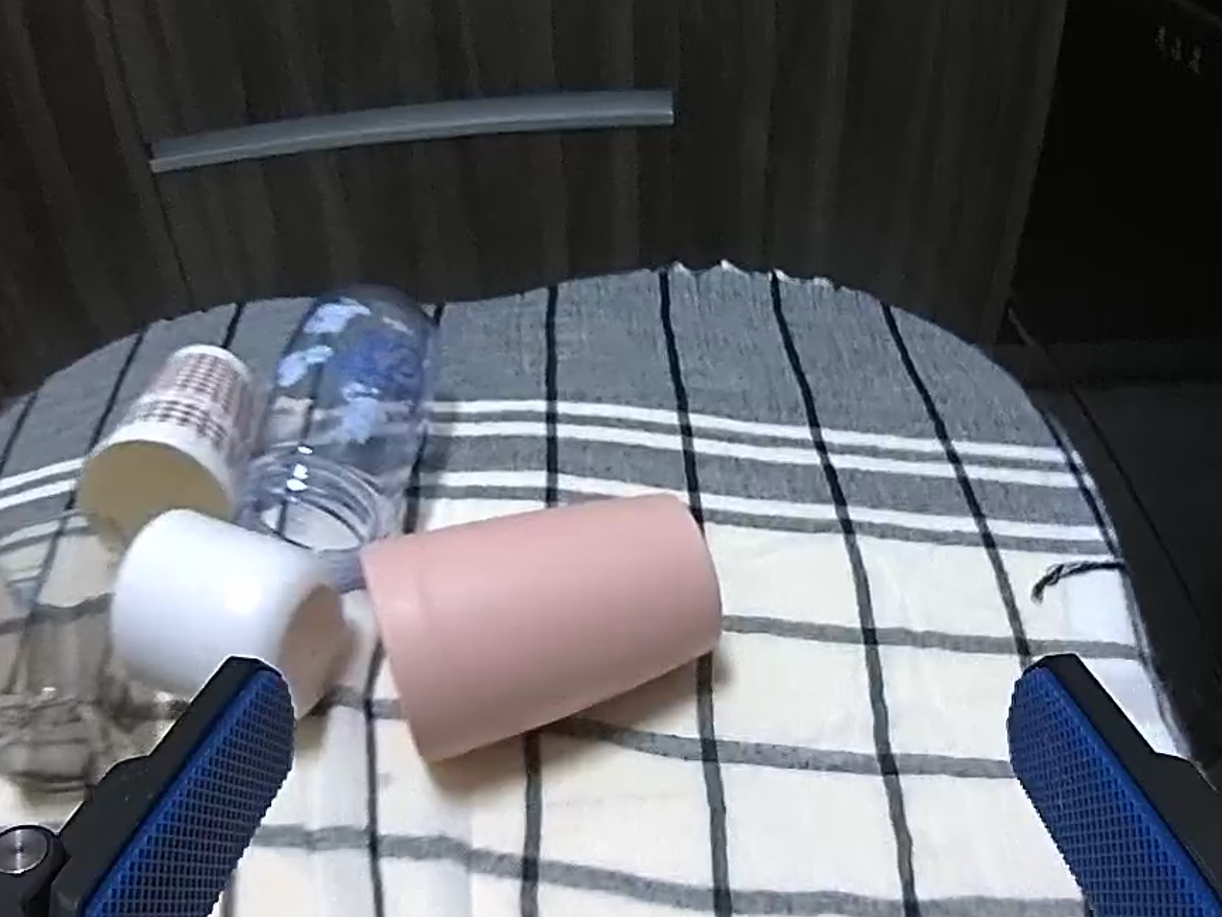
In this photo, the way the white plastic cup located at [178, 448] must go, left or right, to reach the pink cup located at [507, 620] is right.
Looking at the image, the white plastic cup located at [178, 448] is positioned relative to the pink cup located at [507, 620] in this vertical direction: up.
